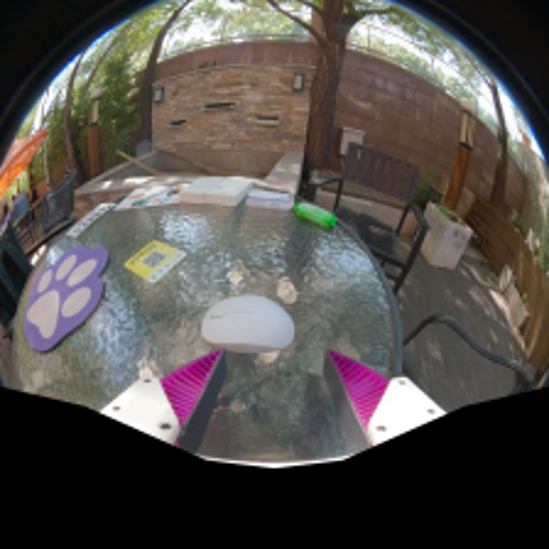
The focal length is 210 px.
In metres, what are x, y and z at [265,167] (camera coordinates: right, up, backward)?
(-0.131, 1.575, -2.919)

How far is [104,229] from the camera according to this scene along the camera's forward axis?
37.4 cm

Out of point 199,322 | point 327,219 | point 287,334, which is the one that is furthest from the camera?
point 327,219

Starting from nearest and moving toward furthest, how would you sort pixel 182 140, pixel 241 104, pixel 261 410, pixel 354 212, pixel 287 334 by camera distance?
1. pixel 261 410
2. pixel 287 334
3. pixel 354 212
4. pixel 241 104
5. pixel 182 140

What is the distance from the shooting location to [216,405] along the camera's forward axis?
0.168m

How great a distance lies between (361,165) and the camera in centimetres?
112.1

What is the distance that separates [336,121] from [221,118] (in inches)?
66.13

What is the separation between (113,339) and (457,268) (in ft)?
8.996

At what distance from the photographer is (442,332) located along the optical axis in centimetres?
111.3

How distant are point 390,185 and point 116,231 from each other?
1354 mm

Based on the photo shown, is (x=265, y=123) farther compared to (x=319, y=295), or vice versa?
(x=265, y=123)

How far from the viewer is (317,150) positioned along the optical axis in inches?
99.42

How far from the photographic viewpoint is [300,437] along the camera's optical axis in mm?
150

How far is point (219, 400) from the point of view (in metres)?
0.172

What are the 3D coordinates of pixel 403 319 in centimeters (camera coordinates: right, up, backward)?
(84.2, -30.2, -120.2)

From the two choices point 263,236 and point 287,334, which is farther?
point 263,236

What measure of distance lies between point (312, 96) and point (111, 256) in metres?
3.020

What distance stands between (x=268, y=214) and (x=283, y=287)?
0.217 meters

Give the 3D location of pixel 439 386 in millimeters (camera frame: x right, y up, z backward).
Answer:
(963, -655, -813)

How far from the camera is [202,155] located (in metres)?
2.879

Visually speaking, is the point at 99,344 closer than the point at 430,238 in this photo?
Yes

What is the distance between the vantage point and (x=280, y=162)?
6.426 feet

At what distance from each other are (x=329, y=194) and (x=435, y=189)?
6.609 feet
